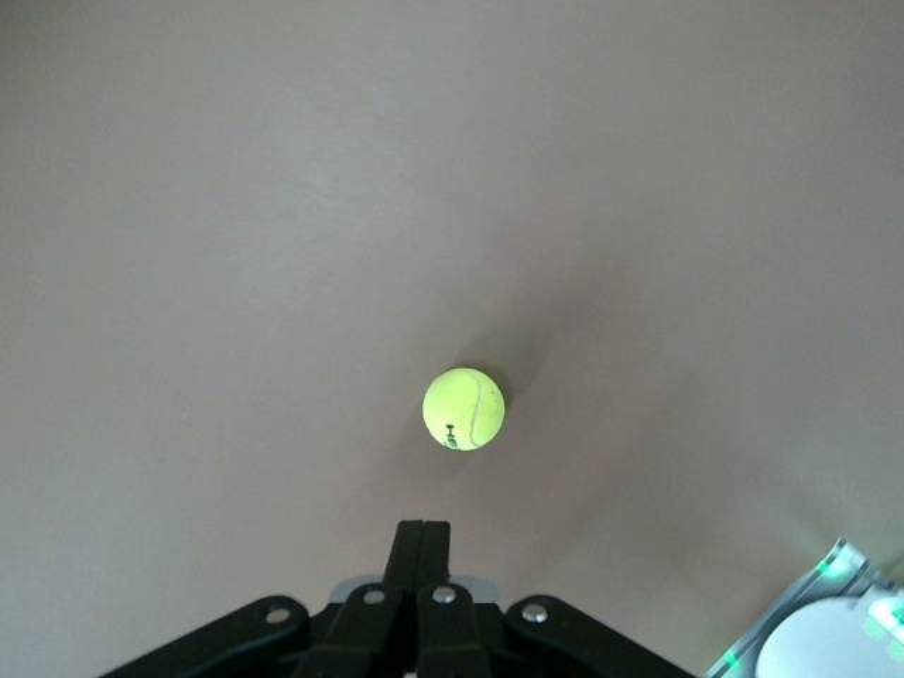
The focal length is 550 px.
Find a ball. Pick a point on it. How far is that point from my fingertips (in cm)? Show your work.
Where the fingertips would meet: pixel (422, 552), depth ≈ 16.4 cm
Ball: pixel (465, 410), depth ≈ 42.5 cm
Forward = object depth - fingertip depth = 42.5 - 16.4 = 26.1 cm
Right of the fingertips ≈ 1.7 cm
Down from the fingertips ≈ -1.2 cm
Total distance = sqrt(forward^2 + right^2 + down^2) = sqrt(26.1^2 + 1.7^2 + (-1.2)^2) = 26.2 cm
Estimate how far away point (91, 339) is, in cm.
45.3
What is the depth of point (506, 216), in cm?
45.2
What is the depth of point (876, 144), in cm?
45.6
